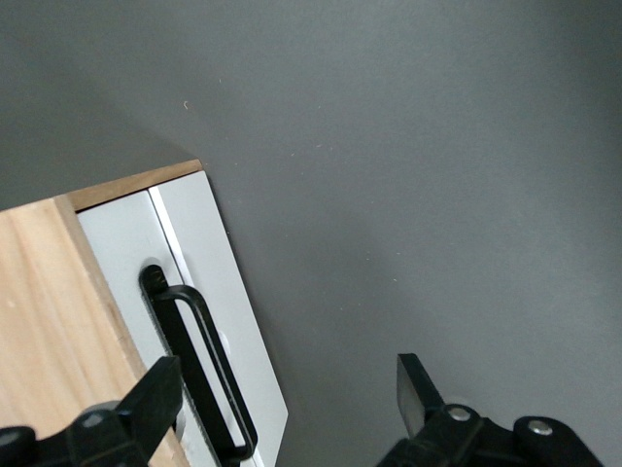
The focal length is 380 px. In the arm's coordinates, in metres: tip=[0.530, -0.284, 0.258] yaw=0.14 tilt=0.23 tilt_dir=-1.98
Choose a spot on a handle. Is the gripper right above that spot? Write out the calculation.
Handle: at (198, 369)
Where the gripper would land: (333, 226)
Offset right in the image ≈ -0.098 m
Offset up in the image ≈ -0.078 m
Image right, in the arm's axes = (cos(yaw), sin(yaw)) = (cos(0.14), sin(0.14)) = (0.990, 0.140)
Image up, in the arm's axes = (-sin(yaw), cos(yaw)) = (-0.140, 0.990)
Move = offset right × image right + offset up × image up = -0.098 × (0.990, 0.140) + (-0.078) × (-0.140, 0.990) = (-0.086, -0.091) m
Goal = tip + move = (0.530, -0.284) + (-0.086, -0.091) = (0.444, -0.375) m
Distance to move = √((-0.086)² + (-0.091)²) = 0.125 m
Lined up (within 0.02 m)? 0.125 ≥ 0.02, so no
